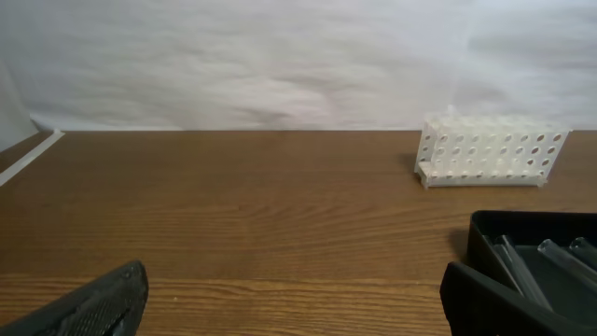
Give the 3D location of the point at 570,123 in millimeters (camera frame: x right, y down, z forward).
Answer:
(567, -92, 610)

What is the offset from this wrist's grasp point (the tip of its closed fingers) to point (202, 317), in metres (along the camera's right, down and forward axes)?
(-0.082, 0.100, 0.178)

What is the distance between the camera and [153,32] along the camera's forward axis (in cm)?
56.8

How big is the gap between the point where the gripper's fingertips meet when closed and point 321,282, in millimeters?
226

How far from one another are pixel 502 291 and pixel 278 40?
56.6 centimetres

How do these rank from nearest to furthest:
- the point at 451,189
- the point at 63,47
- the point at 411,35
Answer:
the point at 451,189, the point at 411,35, the point at 63,47

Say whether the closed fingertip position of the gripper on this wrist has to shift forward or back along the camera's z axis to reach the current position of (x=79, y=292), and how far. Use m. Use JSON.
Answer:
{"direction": "back", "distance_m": 0.022}

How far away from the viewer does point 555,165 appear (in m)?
0.495

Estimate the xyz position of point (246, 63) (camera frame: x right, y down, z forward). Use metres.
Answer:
(-0.088, -0.204, 0.589)

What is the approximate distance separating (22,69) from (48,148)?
0.180 m

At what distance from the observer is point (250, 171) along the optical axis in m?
0.499

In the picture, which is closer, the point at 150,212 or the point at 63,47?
the point at 150,212

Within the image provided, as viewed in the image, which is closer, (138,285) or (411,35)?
(138,285)

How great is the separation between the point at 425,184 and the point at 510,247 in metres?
0.143

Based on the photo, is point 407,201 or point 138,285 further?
point 407,201

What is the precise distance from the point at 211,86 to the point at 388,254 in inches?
18.40

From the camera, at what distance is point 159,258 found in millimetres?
338

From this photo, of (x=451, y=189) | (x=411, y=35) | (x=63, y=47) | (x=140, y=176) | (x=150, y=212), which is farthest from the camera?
(x=63, y=47)

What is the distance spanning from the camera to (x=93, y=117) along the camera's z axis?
0.658 metres

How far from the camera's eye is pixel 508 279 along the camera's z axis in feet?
0.847

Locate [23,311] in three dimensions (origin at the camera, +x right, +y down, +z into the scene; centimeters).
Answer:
(-25.3, 13.4, 28.3)

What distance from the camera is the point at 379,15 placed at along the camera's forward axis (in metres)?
0.536

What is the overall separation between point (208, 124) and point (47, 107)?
0.355 metres

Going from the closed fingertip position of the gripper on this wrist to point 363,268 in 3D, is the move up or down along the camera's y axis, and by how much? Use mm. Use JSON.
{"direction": "down", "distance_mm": 70}

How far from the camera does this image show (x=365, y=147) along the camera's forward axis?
56.8 centimetres

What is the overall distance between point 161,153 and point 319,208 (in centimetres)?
33.0

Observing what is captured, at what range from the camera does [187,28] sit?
22.15 inches
